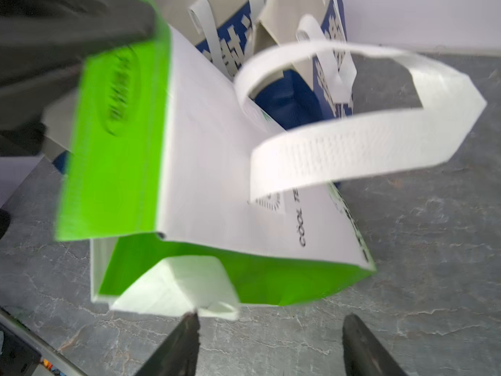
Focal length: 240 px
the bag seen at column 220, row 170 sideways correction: 0.023 m to the left
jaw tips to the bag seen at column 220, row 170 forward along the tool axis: 0.040 m
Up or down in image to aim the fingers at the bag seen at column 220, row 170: up
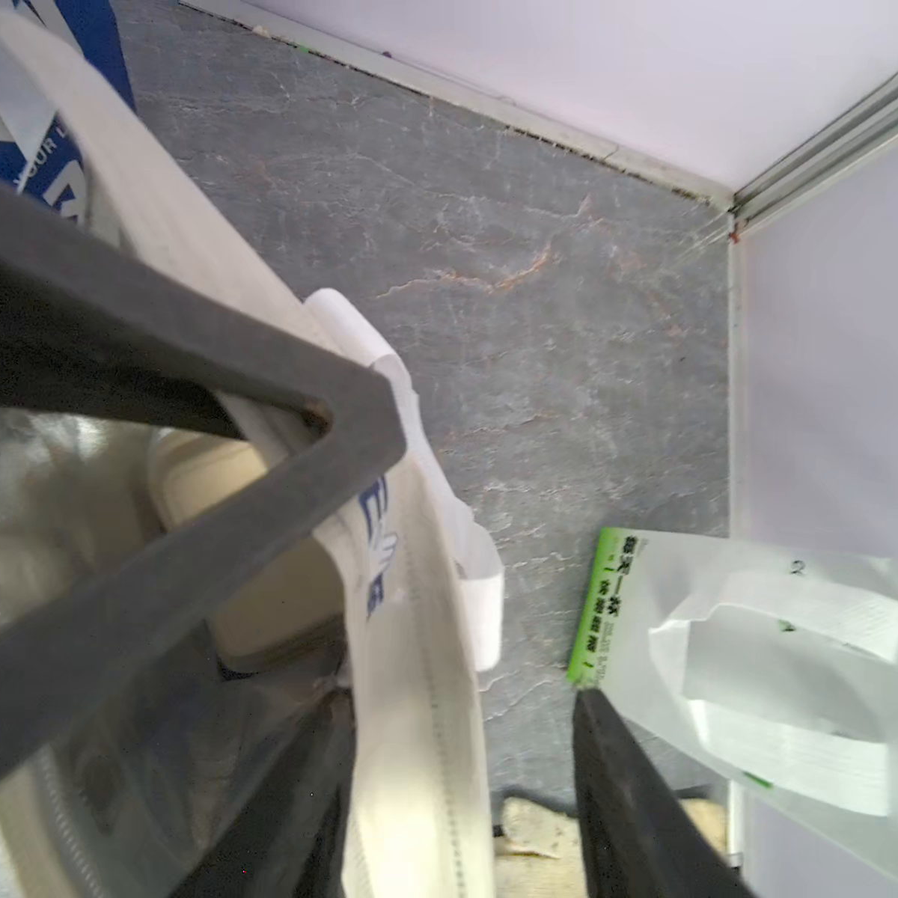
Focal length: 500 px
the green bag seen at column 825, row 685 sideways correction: 0.177 m to the right
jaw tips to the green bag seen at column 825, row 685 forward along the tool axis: 0.109 m
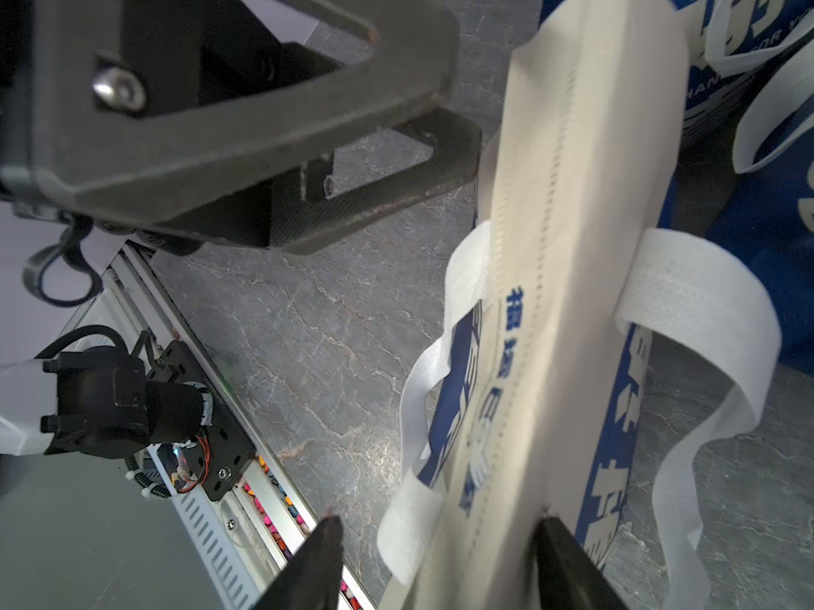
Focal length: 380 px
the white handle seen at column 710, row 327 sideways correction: 0.065 m to the right
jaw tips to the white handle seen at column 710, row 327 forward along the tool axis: 0.019 m
